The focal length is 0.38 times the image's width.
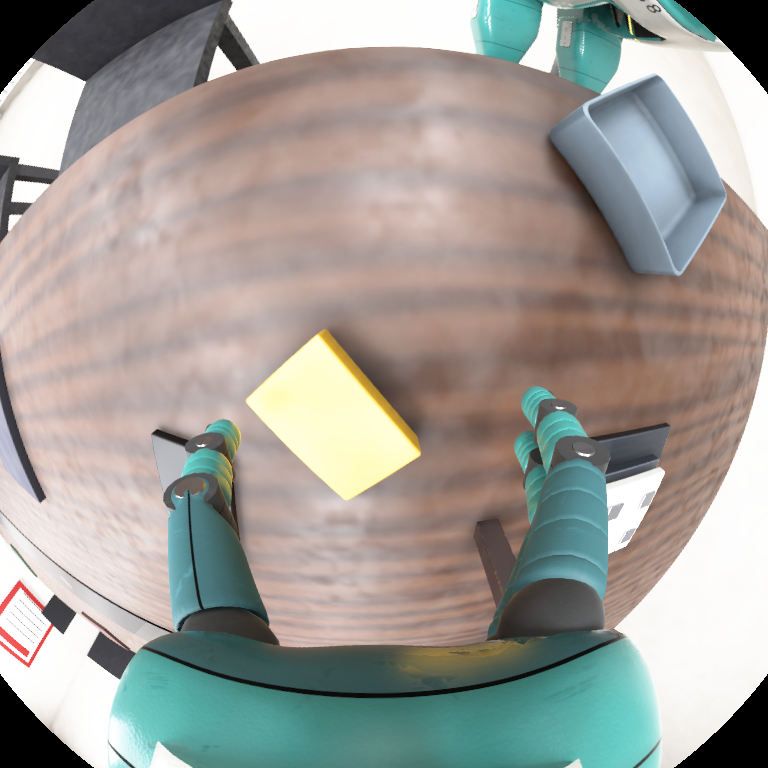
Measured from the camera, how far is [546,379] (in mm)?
174

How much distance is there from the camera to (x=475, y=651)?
2.5 centimetres

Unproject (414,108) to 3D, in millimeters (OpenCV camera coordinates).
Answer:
(18, -165, 117)

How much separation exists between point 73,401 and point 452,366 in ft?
1.193

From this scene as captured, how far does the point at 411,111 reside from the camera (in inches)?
4.64

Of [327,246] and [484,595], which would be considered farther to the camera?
[484,595]

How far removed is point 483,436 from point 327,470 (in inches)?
4.11

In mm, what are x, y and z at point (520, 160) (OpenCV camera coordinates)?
(84, -138, 127)

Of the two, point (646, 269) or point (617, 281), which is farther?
point (617, 281)

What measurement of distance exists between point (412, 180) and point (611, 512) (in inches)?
11.02

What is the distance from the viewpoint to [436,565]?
0.762ft

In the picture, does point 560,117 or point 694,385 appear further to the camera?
point 694,385

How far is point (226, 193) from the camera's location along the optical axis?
132mm

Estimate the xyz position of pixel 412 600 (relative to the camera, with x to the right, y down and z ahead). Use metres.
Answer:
(0.031, 0.237, 0.255)

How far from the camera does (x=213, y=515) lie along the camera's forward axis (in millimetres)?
63

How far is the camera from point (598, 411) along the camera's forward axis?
0.183 metres

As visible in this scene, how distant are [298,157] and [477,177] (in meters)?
0.105

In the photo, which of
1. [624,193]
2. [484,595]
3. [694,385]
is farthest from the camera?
[484,595]

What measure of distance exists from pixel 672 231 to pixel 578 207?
0.346 feet

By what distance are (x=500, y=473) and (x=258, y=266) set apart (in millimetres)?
215

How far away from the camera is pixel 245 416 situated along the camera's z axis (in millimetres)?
180

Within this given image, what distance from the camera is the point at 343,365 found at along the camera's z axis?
0.147 metres

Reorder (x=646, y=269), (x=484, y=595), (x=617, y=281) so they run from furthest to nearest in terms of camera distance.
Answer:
(x=484, y=595) > (x=617, y=281) > (x=646, y=269)
